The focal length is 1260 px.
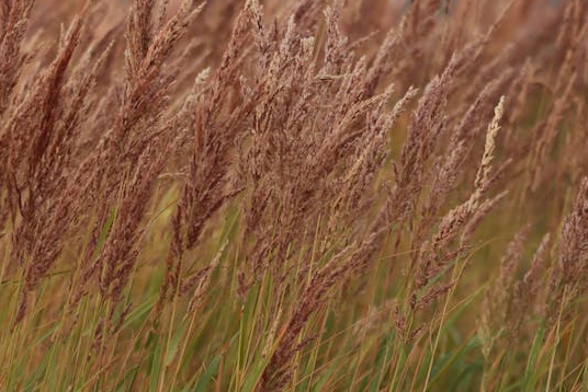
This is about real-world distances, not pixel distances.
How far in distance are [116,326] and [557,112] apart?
0.99 meters

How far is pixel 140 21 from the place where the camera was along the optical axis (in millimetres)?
1496

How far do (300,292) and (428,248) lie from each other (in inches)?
7.7

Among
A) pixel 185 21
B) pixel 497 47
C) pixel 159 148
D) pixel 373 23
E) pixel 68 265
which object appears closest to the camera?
pixel 185 21

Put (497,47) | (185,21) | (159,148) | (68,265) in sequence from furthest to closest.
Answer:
(497,47) → (68,265) → (159,148) → (185,21)

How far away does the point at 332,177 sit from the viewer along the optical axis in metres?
1.93

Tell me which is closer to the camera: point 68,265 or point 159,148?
point 159,148

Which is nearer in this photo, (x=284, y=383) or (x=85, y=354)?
(x=284, y=383)

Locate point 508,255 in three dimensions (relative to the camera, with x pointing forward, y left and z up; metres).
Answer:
(2.00, -0.34, -0.10)

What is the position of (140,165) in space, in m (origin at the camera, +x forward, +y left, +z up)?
(1.55, 0.19, 0.04)

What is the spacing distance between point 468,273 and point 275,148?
1439 millimetres

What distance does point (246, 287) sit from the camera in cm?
159

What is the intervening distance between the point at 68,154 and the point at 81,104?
13cm

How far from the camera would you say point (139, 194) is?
1523mm

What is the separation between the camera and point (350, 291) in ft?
6.69

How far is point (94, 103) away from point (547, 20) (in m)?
1.95

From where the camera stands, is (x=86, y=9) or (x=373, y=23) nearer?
(x=86, y=9)

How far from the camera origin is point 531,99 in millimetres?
3943

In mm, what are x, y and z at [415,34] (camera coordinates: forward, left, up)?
(2488, -241, 322)

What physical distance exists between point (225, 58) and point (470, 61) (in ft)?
2.11

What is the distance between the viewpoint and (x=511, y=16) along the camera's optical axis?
460 cm

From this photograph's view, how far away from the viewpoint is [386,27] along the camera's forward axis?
3.17 m

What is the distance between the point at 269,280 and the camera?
1.85 meters
